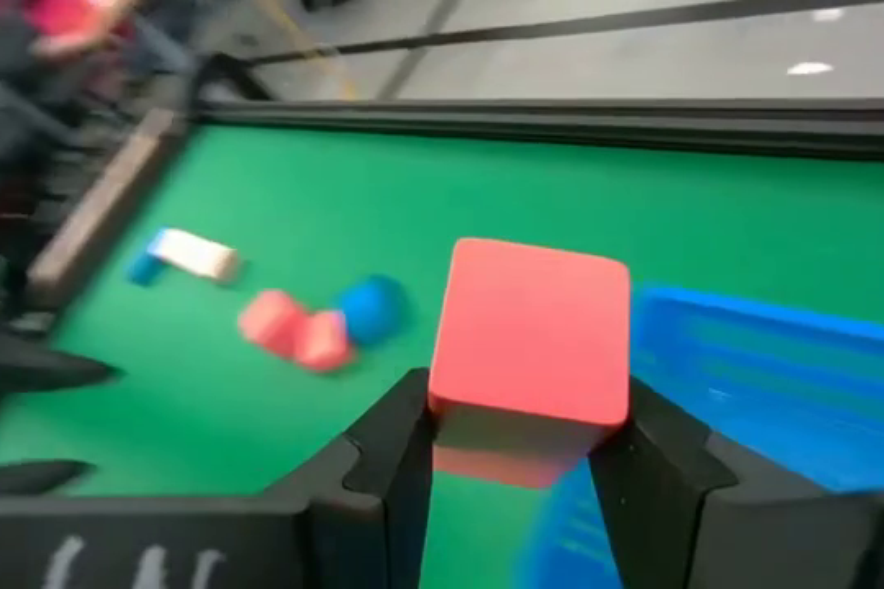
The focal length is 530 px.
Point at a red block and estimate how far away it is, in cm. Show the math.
Pixel: (529, 334)
Opposite edges: (433, 352), (629, 381)
Size in pixels = sqrt((629 - 433)^2 + (381 - 352)^2) = 198 px
Physical size ≈ 3.1 cm
Depth = focal length * physical size / size in pixels = 530 * 3.1 / 198 = 8.3 cm
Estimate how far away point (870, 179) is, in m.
0.22
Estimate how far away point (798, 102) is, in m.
0.24
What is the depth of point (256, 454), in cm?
32.8
